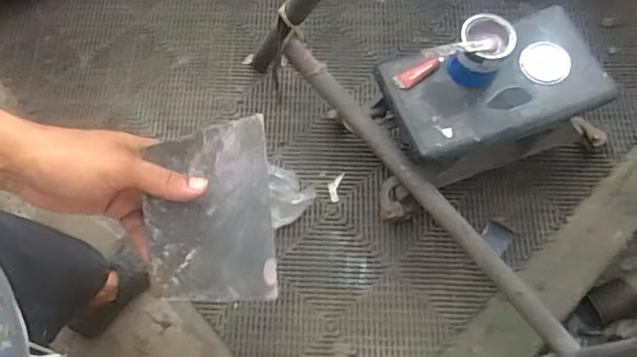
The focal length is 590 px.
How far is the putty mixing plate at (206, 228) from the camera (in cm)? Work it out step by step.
Endpoints: (212, 123), (212, 303)
Physical size ≈ 13.9 cm
Size in pixels = 303 - 123 = 180 px
Depth = focal length * physical size / size in pixels = 590 * 13.9 / 180 = 45.6 cm
